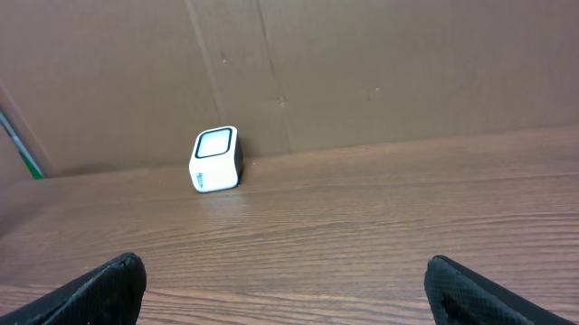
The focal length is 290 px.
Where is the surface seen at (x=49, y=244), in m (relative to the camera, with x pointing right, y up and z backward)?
(-0.424, -0.148, -0.518)

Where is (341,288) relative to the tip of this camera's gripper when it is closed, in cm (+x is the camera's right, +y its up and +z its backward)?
(5.7, -9.8, -21.1)

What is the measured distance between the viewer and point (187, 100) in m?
0.67

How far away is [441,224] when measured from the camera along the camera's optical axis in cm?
35.9

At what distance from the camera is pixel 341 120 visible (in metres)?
0.60

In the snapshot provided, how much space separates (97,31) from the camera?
0.64 metres

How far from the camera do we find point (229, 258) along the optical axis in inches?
15.15

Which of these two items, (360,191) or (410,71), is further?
(410,71)

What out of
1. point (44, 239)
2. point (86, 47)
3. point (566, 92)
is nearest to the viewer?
point (566, 92)

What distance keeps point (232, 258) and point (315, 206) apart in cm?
14.6

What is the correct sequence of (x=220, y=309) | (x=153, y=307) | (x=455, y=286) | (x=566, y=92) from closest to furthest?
(x=455, y=286)
(x=220, y=309)
(x=153, y=307)
(x=566, y=92)

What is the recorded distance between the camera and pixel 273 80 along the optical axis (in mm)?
600

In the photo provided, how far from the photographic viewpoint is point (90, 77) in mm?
702

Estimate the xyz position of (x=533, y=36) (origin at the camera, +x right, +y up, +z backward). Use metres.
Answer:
(0.400, 0.203, -0.472)

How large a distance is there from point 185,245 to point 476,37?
0.58 metres

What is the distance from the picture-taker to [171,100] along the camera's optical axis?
2.217 feet

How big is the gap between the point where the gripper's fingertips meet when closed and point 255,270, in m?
0.28

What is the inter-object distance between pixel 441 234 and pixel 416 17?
366 millimetres

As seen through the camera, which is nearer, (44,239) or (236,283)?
(236,283)

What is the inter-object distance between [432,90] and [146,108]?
0.63 meters

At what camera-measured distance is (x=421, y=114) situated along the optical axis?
564mm

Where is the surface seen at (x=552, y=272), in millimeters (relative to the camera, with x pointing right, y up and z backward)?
(248, -104, -272)

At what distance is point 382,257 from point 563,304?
5.95 inches

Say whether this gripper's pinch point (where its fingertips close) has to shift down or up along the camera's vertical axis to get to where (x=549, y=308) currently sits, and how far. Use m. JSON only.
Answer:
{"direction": "down", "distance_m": 0.088}

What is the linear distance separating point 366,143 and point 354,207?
0.734 ft

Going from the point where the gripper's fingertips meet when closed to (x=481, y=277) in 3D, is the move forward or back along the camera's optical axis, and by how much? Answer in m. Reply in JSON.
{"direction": "back", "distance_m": 0.020}

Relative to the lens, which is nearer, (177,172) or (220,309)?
(220,309)
